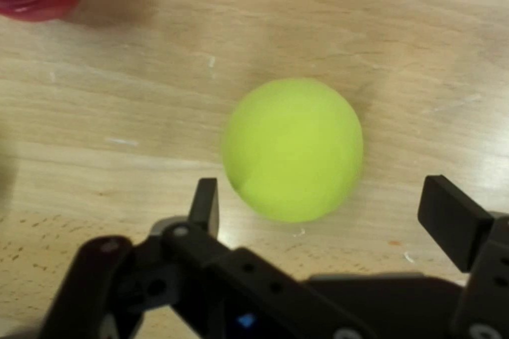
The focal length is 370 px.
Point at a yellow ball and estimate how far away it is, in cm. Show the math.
Pixel: (292, 150)
Edge pixels: (292, 78), (292, 222)
Size in pixels = 222 - 78 = 144 px
True size ≈ 5.7 cm
Distance from the camera = focal length · true size / size in pixels = 370 · 5.7 / 144 = 14.6 cm
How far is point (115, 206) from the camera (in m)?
0.206
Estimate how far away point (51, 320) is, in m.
0.079
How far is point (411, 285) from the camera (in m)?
0.092
